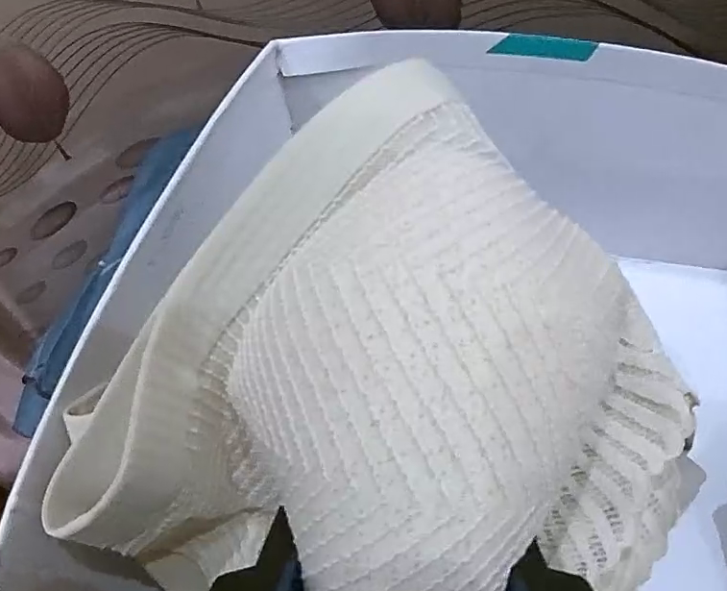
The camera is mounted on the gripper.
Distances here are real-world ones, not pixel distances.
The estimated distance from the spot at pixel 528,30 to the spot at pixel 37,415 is 0.47 meters.
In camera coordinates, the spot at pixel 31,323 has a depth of 0.48 meters.
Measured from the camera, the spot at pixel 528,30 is 0.35 meters away.
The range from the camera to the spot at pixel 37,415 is 0.43 meters.
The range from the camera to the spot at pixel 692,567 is 0.18 meters.
